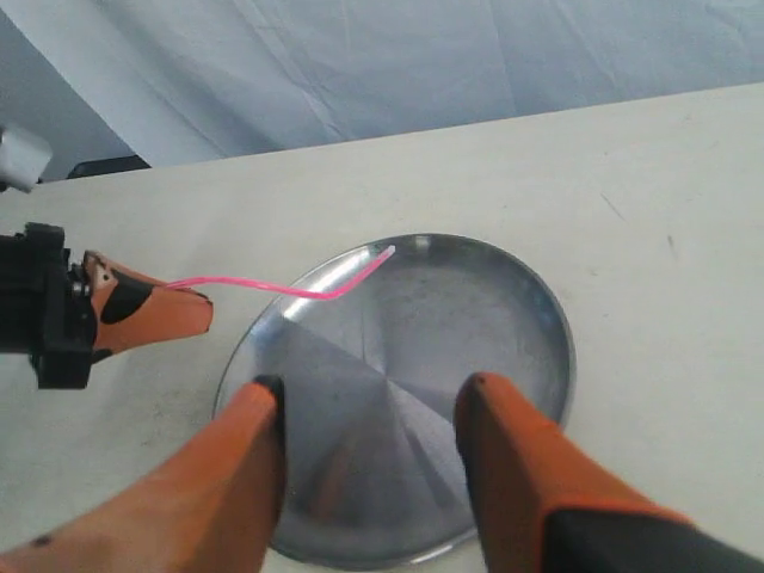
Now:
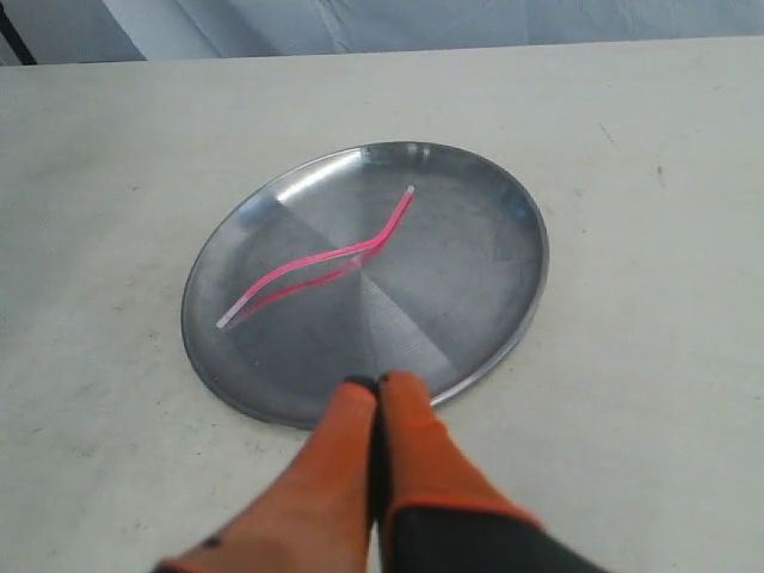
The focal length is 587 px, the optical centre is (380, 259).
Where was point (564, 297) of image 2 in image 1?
[596, 390]
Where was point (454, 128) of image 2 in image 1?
[457, 212]
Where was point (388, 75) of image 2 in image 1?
[384, 162]
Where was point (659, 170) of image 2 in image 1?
[669, 239]
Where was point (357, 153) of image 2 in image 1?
[364, 251]
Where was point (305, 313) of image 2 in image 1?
[335, 432]
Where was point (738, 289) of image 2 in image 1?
out of view
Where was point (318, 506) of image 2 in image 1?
on the gripper
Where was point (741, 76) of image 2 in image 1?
[735, 130]
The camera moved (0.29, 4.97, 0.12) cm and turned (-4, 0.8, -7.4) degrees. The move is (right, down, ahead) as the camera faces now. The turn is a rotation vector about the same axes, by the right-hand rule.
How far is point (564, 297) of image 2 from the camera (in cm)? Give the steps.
Same point in image 1: (596, 390)
Lens distortion: small
Without the rotation = (596, 390) rotated by (4, -0.8, 7.4) degrees = (568, 373)
Parallax in y = 373 - 297 = 76 px
Pixels from centre = 373 - 259 = 114 px
Depth = (focal length * move down - pixels from centre * move ahead) / parallax = (587 * 4.97 - 114 * 0.12) / 76 = (2917.39 - 13.68) / 76 = 2903.71 / 76 = 38.2 cm
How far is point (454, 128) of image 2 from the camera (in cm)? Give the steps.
Same point in image 1: (457, 212)
Lens distortion: small
Without the rotation = (457, 212) rotated by (4, -0.8, 7.4) degrees = (457, 181)
Parallax in y = 181 - 128 = 53 px
Pixels from centre = 181 - 259 = -78 px
Depth = (focal length * move down - pixels from centre * move ahead) / parallax = (587 * 4.97 - (-78) * 0.12) / 53 = (2917.39 - (-9.36)) / 53 = 2926.75 / 53 = 55.2 cm
